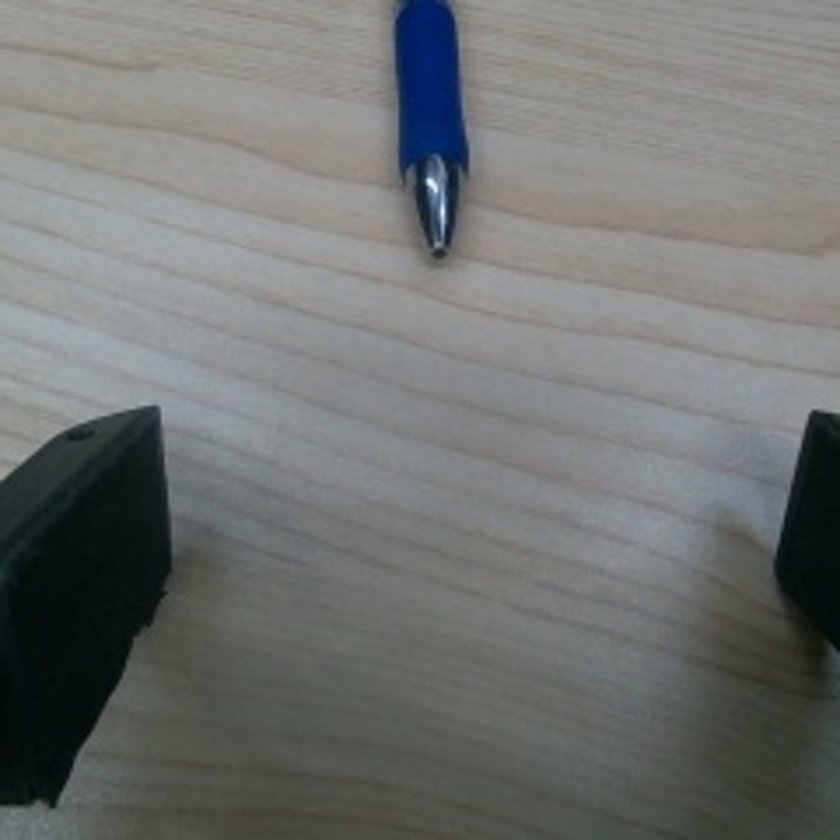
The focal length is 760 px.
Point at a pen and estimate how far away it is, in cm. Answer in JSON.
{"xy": [428, 43], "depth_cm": 13.3}
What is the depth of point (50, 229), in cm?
12.8
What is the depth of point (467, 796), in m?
0.093
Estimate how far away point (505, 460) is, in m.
0.110
